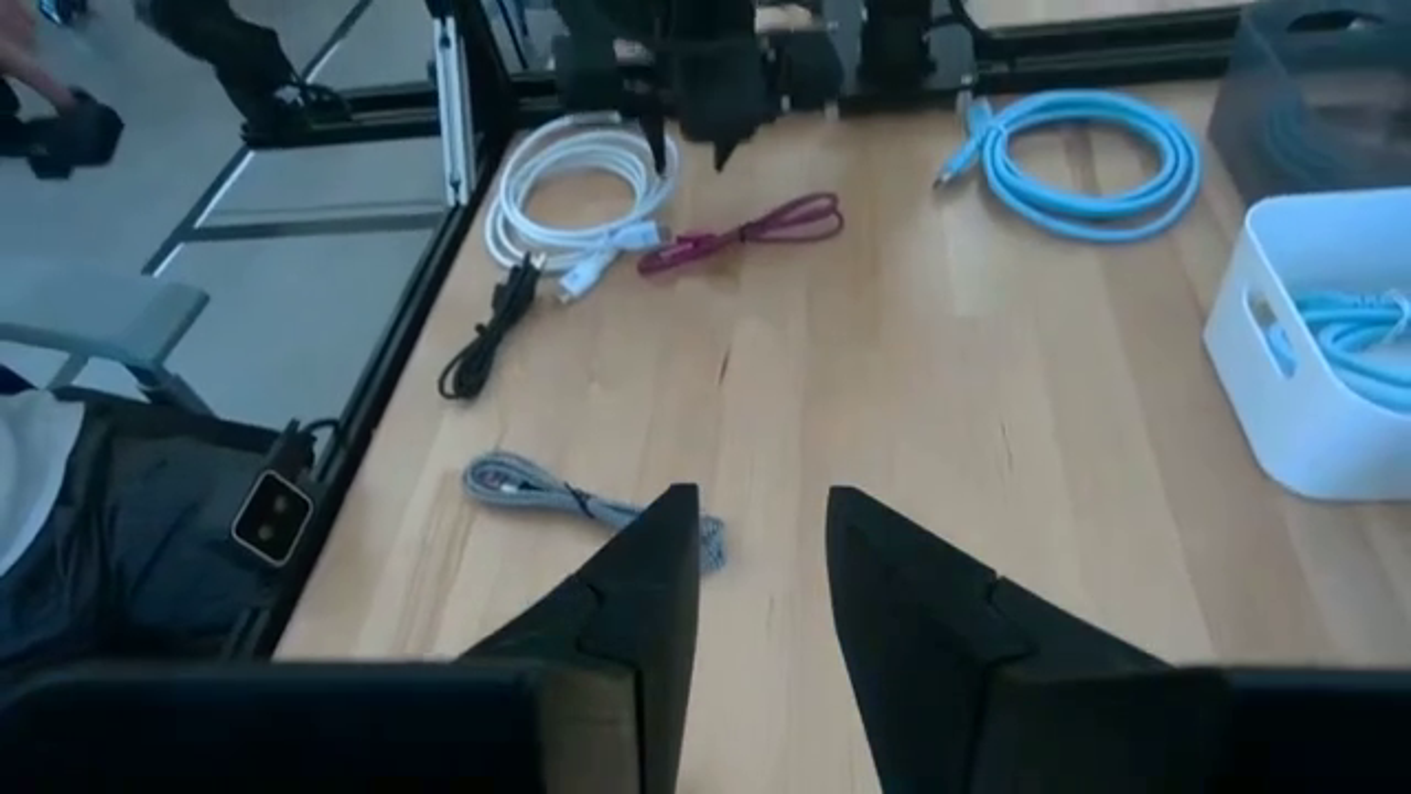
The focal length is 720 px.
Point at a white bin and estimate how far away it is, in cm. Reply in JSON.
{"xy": [1326, 241], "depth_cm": 37.5}
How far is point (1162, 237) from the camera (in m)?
0.467
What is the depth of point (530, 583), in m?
0.390
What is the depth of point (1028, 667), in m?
0.058
